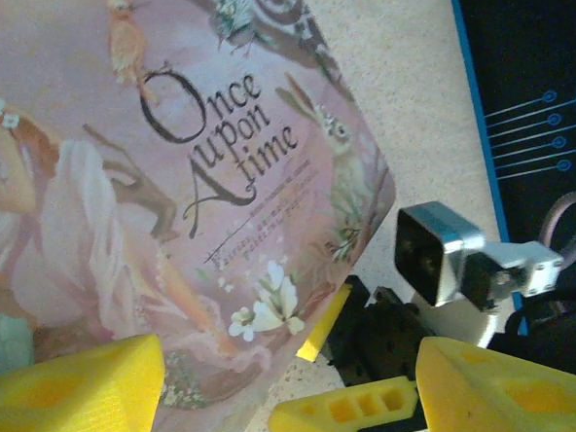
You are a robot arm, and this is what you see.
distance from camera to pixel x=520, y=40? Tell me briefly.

The distance between the lens and pixel x=520, y=40 is 0.62 m.

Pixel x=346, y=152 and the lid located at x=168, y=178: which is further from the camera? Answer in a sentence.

Seen from the camera, of pixel x=346, y=152 and the lid located at x=168, y=178 the further one is pixel x=346, y=152.

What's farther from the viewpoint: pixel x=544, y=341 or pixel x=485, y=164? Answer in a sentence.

Between pixel x=544, y=341 and pixel x=485, y=164, the object deeper in the scene is pixel x=485, y=164.

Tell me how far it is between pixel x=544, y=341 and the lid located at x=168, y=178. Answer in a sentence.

The distance from pixel x=544, y=341 to the lid located at x=168, y=178 is 0.21 m.

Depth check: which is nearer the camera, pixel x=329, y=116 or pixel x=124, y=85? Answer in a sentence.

When pixel x=329, y=116 and pixel x=124, y=85 are compared by distance to the camera, the closer is pixel x=124, y=85.

